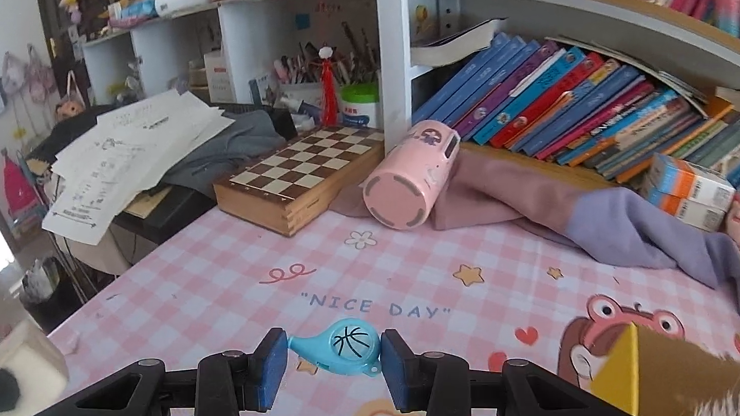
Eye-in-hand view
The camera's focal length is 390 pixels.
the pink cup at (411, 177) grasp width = 8.1cm
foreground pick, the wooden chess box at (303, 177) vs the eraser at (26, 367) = The eraser
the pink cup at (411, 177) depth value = 42.6cm
